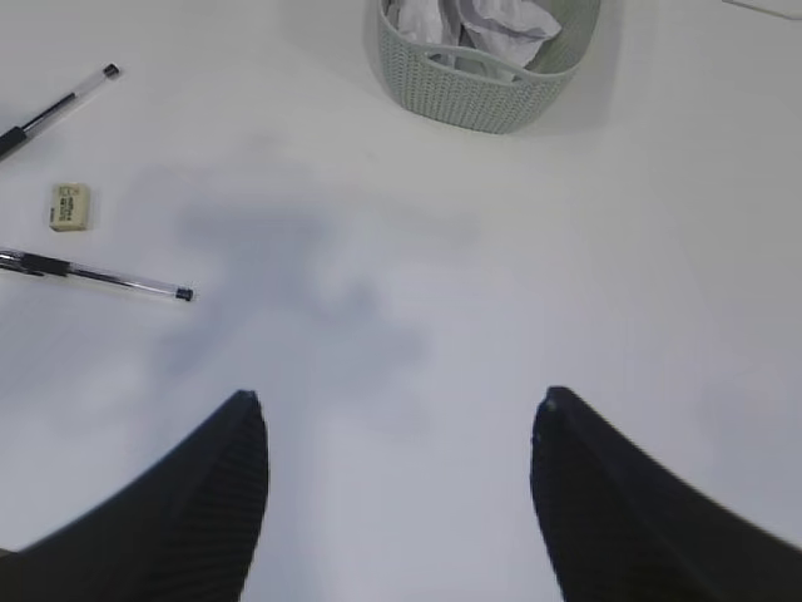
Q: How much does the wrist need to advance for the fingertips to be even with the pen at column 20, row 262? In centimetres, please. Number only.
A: 28.8
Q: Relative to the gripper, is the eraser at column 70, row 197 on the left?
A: yes
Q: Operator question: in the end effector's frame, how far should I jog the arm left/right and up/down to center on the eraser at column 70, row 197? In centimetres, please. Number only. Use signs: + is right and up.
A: -22.0, -5.3
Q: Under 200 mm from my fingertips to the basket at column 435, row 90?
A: no
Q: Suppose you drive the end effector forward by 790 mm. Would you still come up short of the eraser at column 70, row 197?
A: no
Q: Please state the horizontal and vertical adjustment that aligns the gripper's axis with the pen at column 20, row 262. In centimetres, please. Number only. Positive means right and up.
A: -24.6, -8.9
